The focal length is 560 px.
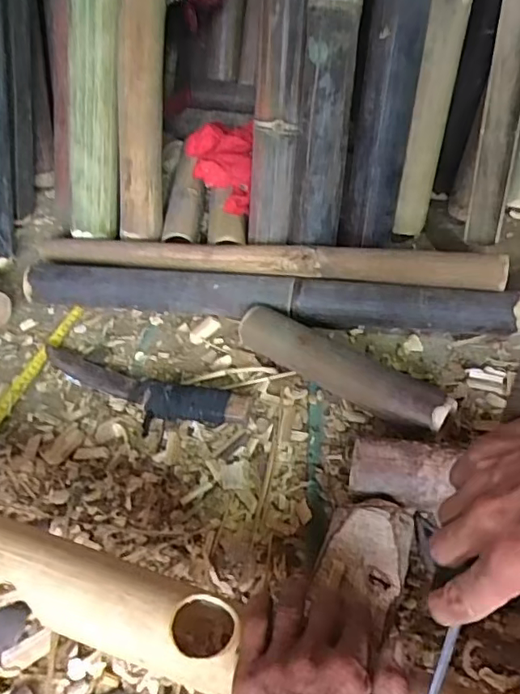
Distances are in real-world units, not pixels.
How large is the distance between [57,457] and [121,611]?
0.26 m

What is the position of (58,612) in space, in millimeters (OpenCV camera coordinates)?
(-152, 200, 422)

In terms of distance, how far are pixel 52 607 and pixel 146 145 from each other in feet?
1.93

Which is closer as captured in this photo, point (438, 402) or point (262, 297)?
point (438, 402)

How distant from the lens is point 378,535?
48.7 centimetres

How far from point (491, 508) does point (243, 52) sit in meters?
1.07

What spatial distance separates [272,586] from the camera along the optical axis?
0.52m

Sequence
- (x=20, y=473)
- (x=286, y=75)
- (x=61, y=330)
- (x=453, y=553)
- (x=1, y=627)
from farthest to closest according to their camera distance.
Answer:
(x=61, y=330) → (x=286, y=75) → (x=20, y=473) → (x=1, y=627) → (x=453, y=553)

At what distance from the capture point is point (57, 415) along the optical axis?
0.67 meters

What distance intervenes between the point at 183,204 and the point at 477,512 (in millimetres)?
663

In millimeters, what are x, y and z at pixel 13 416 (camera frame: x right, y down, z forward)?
(-297, 83, 673)

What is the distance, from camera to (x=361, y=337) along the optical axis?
71.4cm

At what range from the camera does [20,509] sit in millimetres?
592

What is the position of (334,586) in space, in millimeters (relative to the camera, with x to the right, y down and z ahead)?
(63, 201, 471)

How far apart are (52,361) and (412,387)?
448 millimetres

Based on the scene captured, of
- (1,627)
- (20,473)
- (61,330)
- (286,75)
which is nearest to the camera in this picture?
(1,627)

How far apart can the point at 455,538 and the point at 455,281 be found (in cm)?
41.0

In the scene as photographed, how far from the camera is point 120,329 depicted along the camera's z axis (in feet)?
2.47

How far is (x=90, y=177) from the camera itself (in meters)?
0.80

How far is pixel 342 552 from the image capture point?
48.8cm

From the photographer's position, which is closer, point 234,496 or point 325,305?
point 234,496

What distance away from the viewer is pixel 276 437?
0.62 metres

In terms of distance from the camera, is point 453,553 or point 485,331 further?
point 485,331
